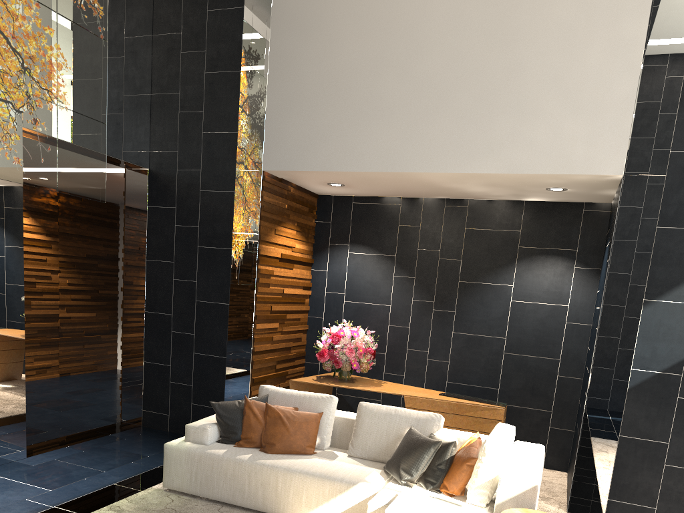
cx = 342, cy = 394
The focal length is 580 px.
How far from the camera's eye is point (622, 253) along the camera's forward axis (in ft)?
15.0

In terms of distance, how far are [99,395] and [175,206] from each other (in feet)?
10.5

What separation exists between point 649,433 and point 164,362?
481 centimetres

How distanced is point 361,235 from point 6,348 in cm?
384

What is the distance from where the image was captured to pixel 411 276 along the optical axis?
652 cm

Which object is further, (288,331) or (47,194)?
(47,194)

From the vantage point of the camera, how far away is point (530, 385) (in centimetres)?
621

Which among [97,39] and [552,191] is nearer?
[97,39]

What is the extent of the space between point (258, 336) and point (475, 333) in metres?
2.37

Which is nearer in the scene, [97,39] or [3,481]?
[97,39]

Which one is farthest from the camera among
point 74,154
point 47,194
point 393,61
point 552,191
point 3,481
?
point 47,194

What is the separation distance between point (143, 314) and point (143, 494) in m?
2.55

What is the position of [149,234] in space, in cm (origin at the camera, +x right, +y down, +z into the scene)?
(-207, -173, 620)

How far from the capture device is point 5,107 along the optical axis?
11.7 feet

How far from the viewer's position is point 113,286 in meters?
9.82

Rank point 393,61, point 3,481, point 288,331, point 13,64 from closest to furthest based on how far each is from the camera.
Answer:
point 13,64 < point 3,481 < point 393,61 < point 288,331

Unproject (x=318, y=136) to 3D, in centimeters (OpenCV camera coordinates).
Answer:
(-21, -240, 536)

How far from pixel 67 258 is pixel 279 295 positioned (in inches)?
176

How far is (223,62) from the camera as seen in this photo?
5.61 meters

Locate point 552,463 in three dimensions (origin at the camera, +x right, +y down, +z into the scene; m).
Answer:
(2.28, 0.74, 6.24)

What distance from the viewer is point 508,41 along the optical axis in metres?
4.67

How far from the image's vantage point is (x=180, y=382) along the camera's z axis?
20.7ft

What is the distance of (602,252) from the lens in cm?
579
